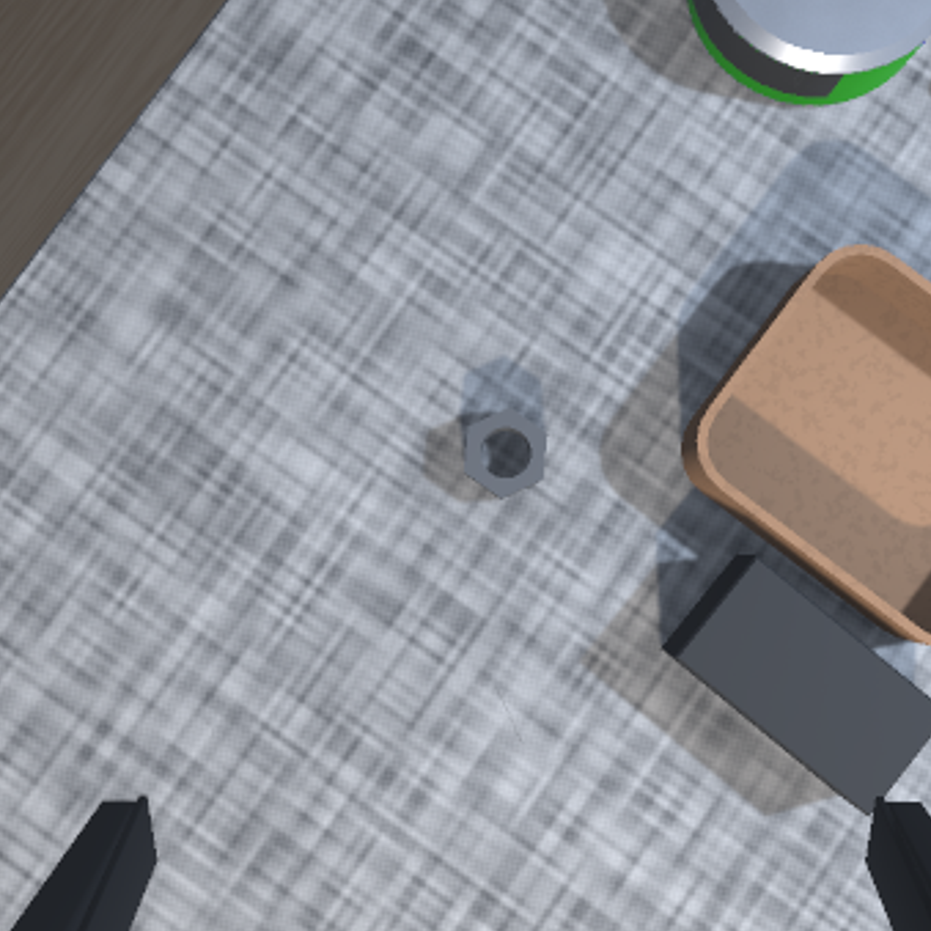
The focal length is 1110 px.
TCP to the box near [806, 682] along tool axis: 156 millimeters
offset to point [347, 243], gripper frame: left 55 millimeters; up 31 millimeters; forward 246 millimeters
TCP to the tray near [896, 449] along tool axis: 214 millimeters
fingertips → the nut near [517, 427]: 207 millimeters
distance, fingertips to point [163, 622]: 233 millimeters
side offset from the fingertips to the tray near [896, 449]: right 129 millimeters
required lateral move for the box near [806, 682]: right
